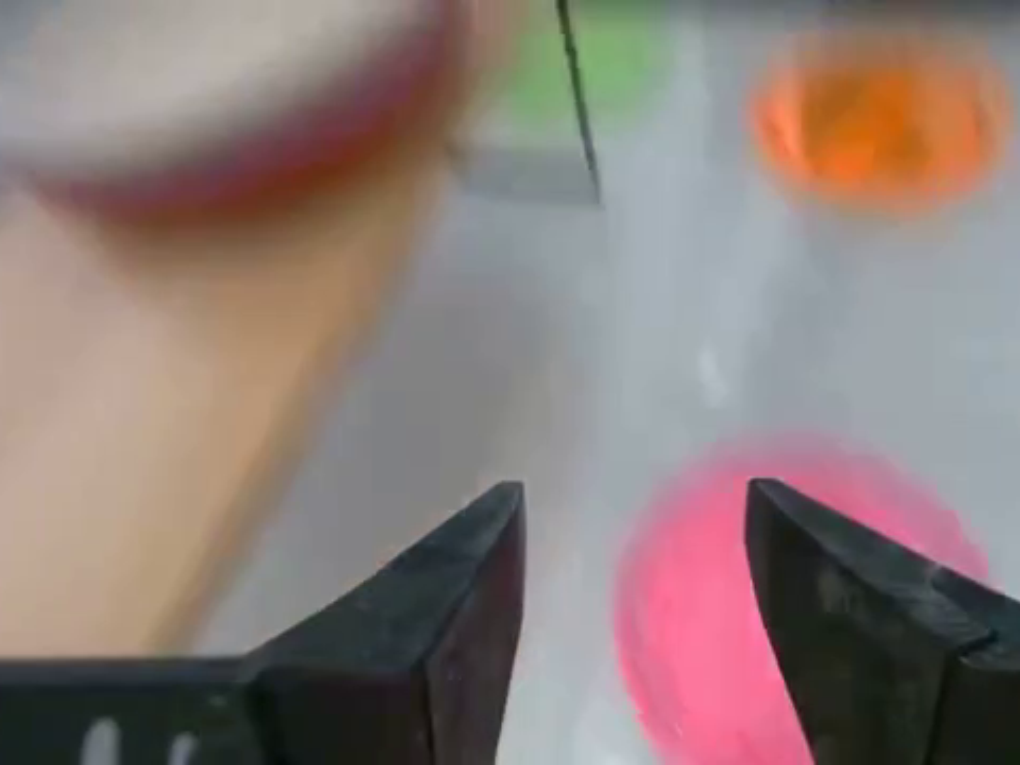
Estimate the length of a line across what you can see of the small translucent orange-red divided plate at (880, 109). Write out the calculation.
Real size ≈ 15.1 cm
Opposite edges: (755, 124), (1006, 124)
Size in the image = 1006 − 755 = 251 px
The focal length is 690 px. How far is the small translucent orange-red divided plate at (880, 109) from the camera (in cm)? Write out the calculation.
Distance from the camera = focal length × real size / size in the image = 690 × 15.1 / 251 = 41.5 cm
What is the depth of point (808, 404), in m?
0.350
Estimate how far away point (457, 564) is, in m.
0.073
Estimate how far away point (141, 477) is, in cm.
21.2
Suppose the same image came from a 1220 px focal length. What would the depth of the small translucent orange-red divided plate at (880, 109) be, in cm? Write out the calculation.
Distance from the camera = focal length × real size / size in the image = 1220 × 15.1 / 251 = 73.4 cm
